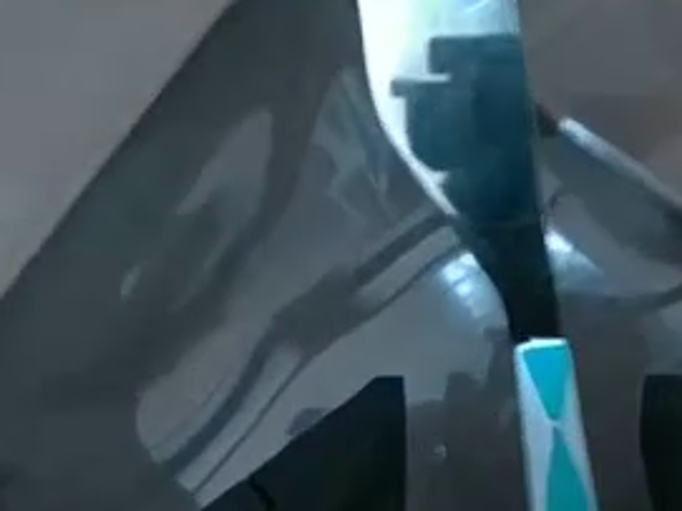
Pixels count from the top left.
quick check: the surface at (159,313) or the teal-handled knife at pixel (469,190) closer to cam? the teal-handled knife at pixel (469,190)
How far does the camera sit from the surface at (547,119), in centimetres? 15.0 centimetres
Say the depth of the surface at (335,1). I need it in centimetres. 16.5 centimetres
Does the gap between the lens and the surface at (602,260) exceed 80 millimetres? yep
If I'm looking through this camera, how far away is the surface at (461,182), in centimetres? 10.9 centimetres
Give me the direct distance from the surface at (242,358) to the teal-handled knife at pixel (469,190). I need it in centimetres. 6.8 centimetres
